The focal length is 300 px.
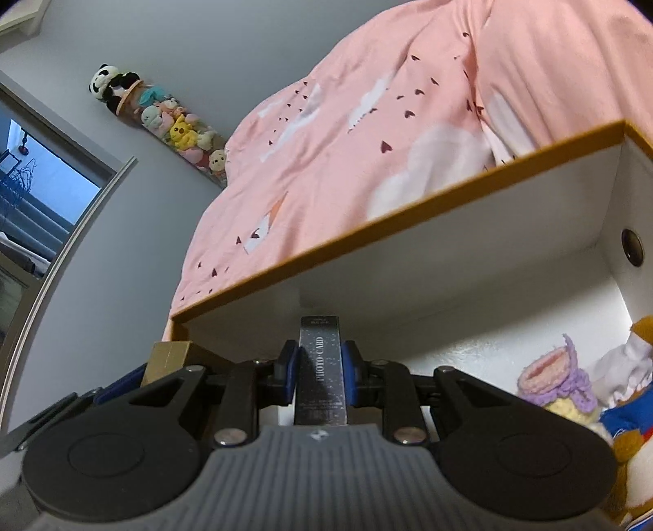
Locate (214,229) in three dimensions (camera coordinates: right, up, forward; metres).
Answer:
(-0.213, 0.090, 0.573)

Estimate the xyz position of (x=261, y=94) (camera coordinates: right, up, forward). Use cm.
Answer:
(-36.3, 107.9, 157.1)

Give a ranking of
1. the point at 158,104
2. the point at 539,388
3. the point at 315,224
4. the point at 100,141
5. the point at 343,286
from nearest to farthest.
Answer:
the point at 539,388 → the point at 343,286 → the point at 315,224 → the point at 100,141 → the point at 158,104

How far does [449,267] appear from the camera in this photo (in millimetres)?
159

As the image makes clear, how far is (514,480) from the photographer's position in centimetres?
3.8

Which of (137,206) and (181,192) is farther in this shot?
(181,192)

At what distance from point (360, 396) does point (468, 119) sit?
0.281 meters

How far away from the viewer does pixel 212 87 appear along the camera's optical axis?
1.496 meters

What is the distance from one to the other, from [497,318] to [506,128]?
16.7 centimetres

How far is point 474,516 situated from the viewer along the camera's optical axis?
3.3 cm

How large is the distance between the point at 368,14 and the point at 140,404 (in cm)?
186.0

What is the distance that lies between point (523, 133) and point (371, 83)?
315mm

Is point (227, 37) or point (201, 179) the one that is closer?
point (227, 37)

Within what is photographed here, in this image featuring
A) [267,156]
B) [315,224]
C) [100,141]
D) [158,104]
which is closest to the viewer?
[315,224]

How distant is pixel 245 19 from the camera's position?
1196mm

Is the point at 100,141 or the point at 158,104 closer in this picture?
the point at 100,141

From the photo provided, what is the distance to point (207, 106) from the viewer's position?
1584 mm

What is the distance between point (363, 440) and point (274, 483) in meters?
0.020

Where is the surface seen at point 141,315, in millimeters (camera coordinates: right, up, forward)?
(-816, -183, 1194)

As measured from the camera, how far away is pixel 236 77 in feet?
4.830

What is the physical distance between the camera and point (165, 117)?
1439 mm

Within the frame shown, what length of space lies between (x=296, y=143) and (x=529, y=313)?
481 millimetres

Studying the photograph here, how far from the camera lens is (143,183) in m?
1.428
